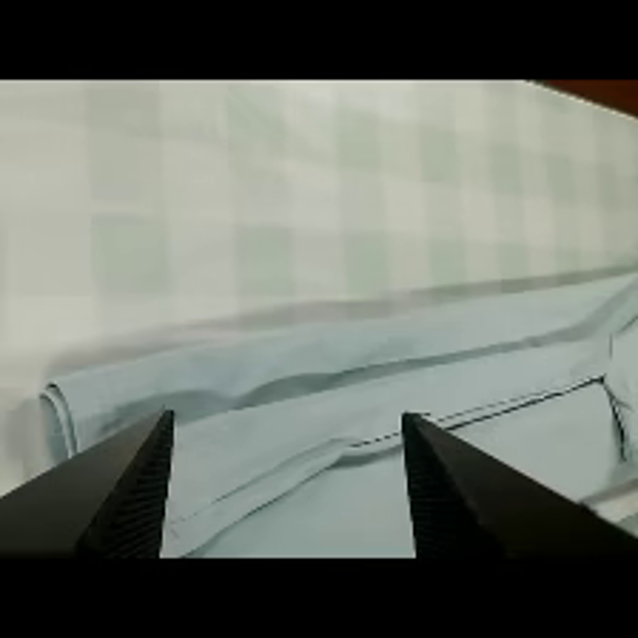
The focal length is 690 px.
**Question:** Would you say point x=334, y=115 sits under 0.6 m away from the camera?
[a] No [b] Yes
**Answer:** b

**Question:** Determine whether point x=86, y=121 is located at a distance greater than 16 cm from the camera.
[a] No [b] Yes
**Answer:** b

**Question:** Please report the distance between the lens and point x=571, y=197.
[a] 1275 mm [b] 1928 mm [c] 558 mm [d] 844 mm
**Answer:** c

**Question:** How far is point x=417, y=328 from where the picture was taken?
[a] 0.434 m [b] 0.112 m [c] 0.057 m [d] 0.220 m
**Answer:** a

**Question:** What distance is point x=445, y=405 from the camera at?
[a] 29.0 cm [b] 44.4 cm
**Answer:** b

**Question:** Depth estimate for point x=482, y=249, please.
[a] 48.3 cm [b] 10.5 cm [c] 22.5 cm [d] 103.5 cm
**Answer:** a

